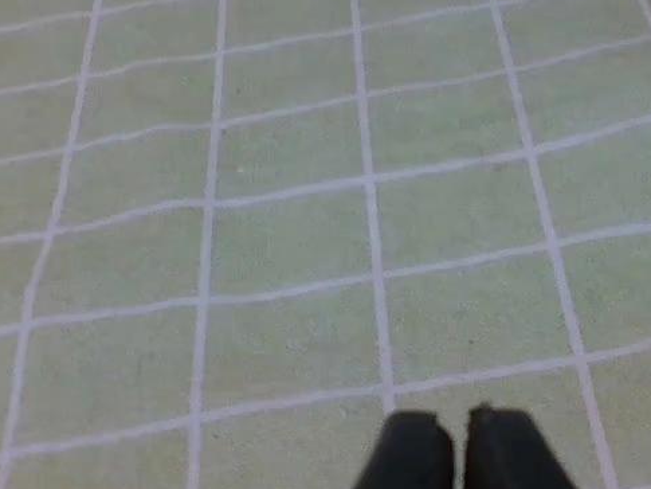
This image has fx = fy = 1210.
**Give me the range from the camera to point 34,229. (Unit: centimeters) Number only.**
36.7

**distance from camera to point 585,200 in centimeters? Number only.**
33.5

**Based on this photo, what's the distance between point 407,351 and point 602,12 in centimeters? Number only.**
15.4

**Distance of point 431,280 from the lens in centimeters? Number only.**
32.4

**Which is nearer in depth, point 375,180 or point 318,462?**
point 318,462

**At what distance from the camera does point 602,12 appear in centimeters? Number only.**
39.6

